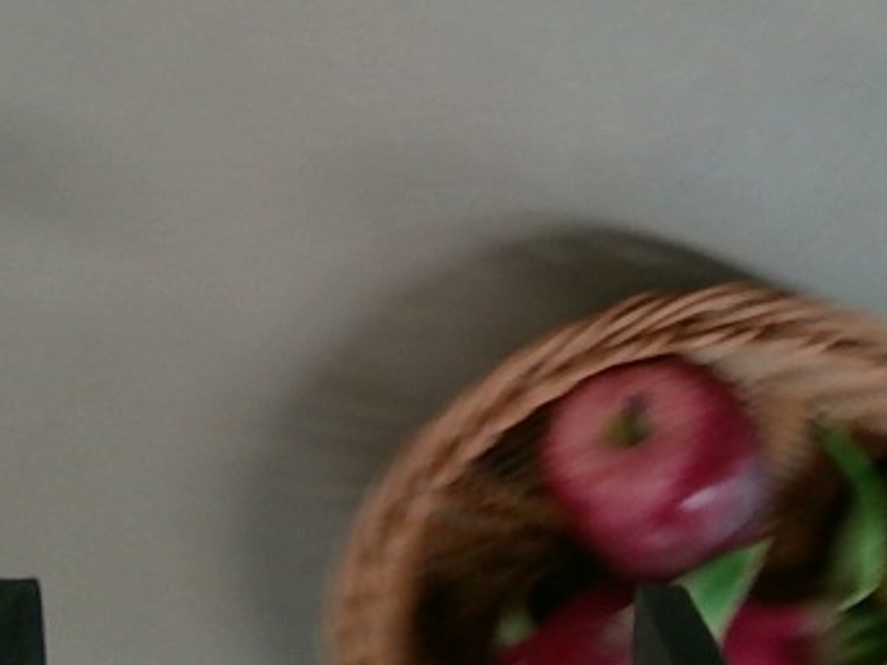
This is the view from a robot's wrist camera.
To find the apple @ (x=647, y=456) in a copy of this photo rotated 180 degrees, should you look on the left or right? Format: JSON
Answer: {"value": "left"}
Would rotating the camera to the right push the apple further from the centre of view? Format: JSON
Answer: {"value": "no"}
